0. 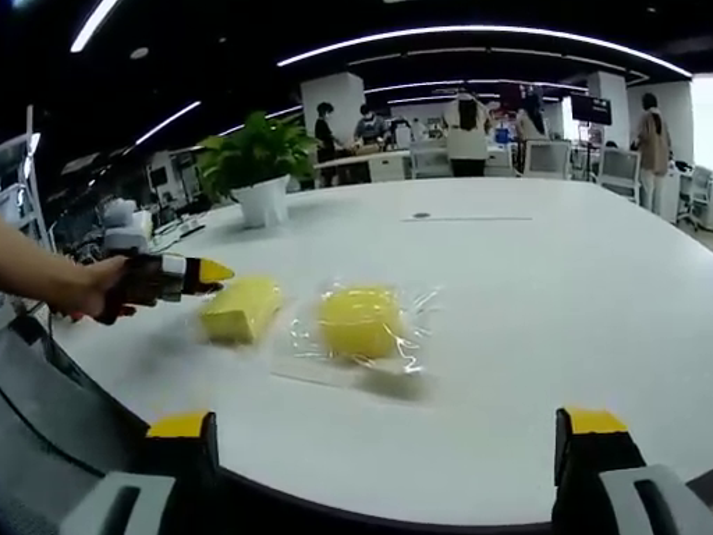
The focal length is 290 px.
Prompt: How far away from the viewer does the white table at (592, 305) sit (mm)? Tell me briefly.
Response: It's about 250 millimeters away.

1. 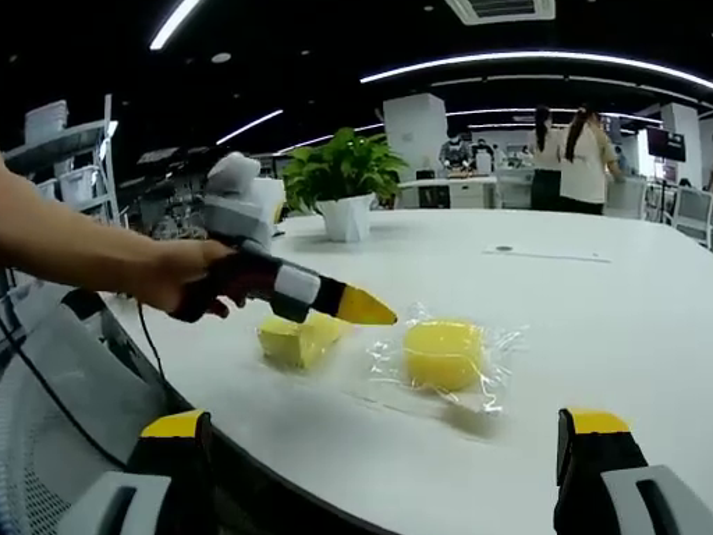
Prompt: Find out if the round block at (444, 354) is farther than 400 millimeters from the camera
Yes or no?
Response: No

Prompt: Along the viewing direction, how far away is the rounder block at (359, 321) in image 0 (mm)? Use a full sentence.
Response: The camera is 250 millimeters from the rounder block at (359, 321) in image 0.

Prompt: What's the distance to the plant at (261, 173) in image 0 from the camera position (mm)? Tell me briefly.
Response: Its depth is about 746 millimeters.

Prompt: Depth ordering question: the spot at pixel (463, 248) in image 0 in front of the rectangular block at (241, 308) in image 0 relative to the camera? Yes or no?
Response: No

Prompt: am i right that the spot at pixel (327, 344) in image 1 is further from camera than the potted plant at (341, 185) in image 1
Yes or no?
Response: No

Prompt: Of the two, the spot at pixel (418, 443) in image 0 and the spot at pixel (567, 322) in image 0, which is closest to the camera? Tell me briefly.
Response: The spot at pixel (418, 443) in image 0 sits closer.

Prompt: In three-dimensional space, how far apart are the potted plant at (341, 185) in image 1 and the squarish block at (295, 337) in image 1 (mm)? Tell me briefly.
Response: ~573 millimeters

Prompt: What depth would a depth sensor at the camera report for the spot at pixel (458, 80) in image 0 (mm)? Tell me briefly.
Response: It's roughly 5056 millimeters from the lens.

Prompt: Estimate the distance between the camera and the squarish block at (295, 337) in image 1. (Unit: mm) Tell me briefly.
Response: 304 millimeters or so.

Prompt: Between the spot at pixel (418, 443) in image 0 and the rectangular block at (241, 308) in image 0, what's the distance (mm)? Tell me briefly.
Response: 227 millimeters

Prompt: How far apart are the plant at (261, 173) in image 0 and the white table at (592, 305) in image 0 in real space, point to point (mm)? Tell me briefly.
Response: About 783 millimeters.

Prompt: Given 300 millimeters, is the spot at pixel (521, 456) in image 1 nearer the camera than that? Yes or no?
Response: Yes

